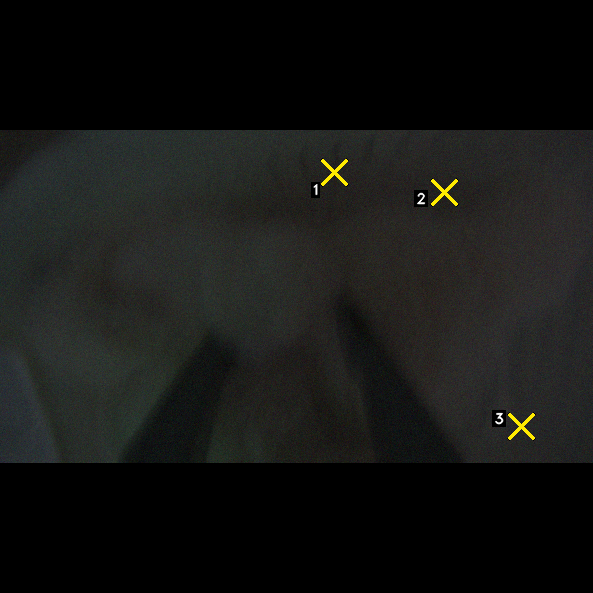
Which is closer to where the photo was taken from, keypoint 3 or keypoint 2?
Keypoint 2.
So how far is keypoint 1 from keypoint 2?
0.065 m.
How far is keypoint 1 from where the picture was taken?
0.103 m.
